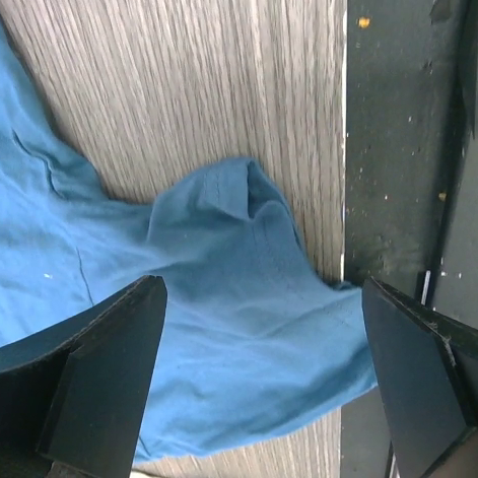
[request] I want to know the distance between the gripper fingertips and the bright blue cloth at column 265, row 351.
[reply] approximately 8.3 cm
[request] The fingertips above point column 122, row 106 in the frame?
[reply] no
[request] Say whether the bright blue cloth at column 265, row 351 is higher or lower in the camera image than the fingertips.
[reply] lower
